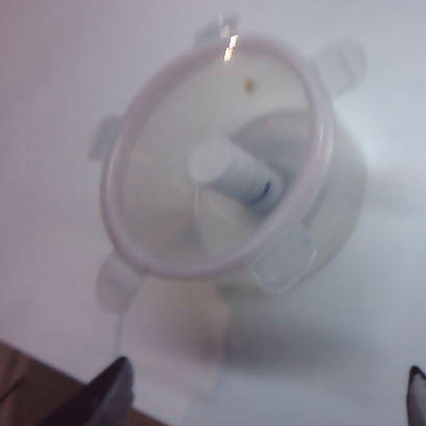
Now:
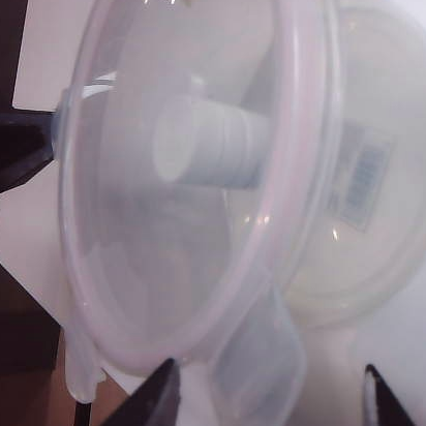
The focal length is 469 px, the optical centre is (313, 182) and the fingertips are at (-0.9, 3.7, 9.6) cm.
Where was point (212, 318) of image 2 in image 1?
[261, 238]
